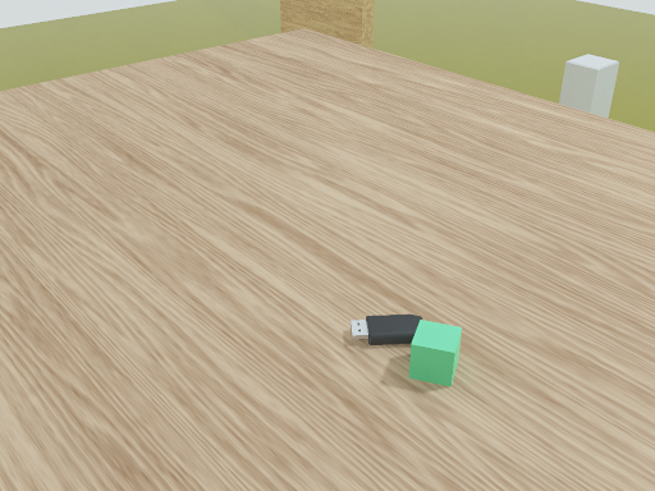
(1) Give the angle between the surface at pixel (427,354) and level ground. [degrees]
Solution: 89 deg
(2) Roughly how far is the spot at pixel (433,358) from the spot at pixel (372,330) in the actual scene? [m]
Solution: 0.044 meters
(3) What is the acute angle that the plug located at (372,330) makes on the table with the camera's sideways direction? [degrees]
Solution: 4 deg
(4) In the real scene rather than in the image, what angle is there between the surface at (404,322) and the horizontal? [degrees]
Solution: 0 deg
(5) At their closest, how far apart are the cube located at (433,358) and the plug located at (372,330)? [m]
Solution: 0.006 meters
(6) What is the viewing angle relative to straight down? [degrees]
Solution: 60 deg
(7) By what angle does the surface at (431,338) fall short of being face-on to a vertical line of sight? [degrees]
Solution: 0 deg
